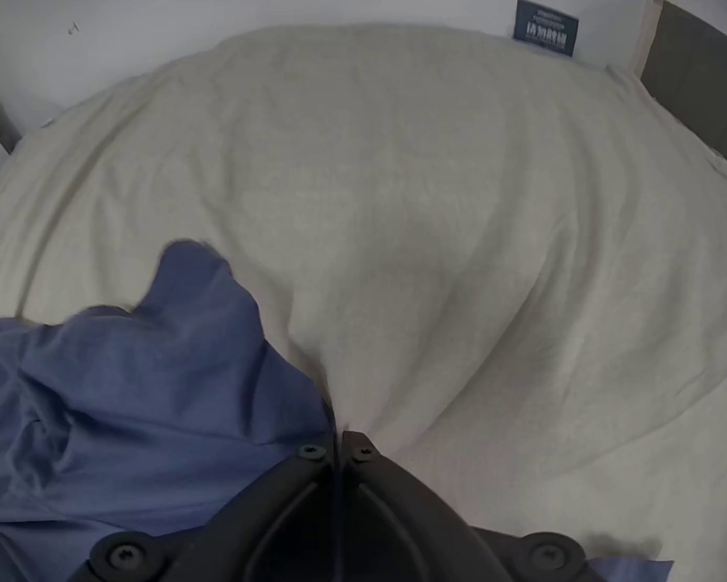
For point (363, 262) and point (271, 477), whose distance to the camera is larger?
Point (363, 262)
Depth reading at point (386, 250) in cm? No need to be exact. Spell it out.
Sixteen centimetres
From the camera, how far is point (306, 434) in cm? No need to be exact. Spell it out.
Eleven centimetres
Let me know the depth of point (539, 194). I need it in cm. No need to be exact. Spell it out.
Nineteen centimetres
Would point (418, 215) be more than 10 centimetres from the camera in this shot? Yes or no?
Yes
